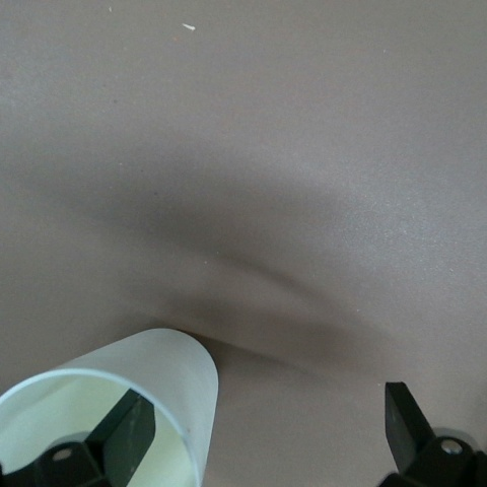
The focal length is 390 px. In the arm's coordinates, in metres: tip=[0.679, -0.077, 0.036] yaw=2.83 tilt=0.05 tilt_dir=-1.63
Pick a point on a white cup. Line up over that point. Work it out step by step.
White cup: pixel (59, 405)
Going straight down, the gripper lands at: (273, 355)
Gap right in the image ≈ -0.087 m
Gap up in the image ≈ -0.005 m
Image right, in the arm's axes = (cos(yaw), sin(yaw)) = (cos(2.83), sin(2.83)) = (-0.952, 0.307)
Image up, in the arm's axes = (-sin(yaw), cos(yaw)) = (-0.307, -0.952)
Move = gap right · image right + gap up · image up = -0.087 · (-0.952, 0.307) + (-0.005) · (-0.307, -0.952) = (0.084, -0.022) m
Target = tip + move = (0.679, -0.077) + (0.084, -0.022) = (0.763, -0.099) m
Distance to move = √(0.084² + (-0.022)²) = 0.087 m
Lined up before the move (within 0.02 m)? 0.087 ≥ 0.02, so no
